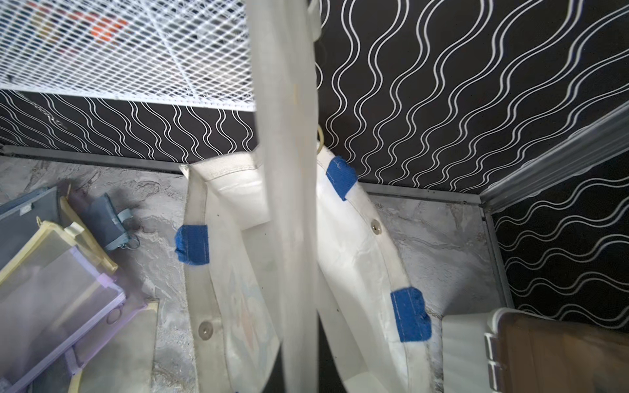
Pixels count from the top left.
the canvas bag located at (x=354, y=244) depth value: 282 mm
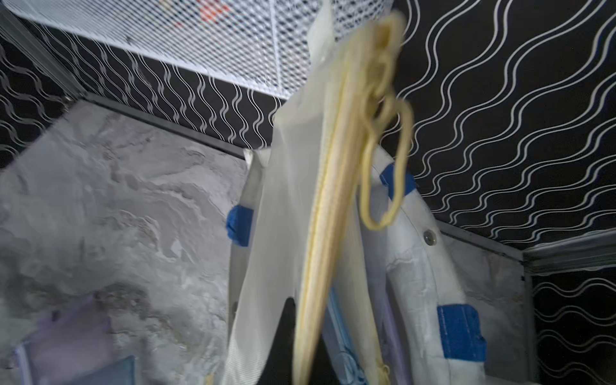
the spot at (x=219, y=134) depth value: 540 mm
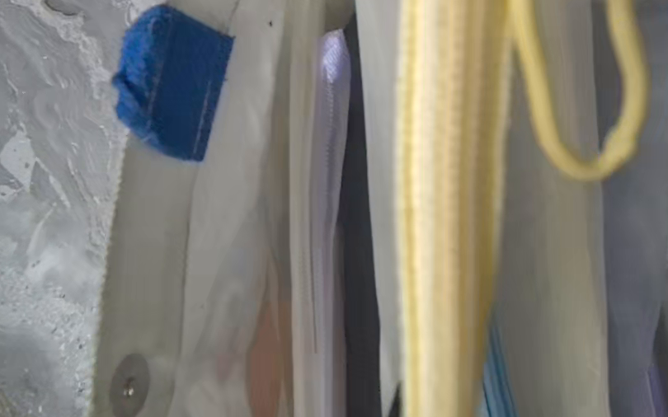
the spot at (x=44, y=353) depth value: 378 mm
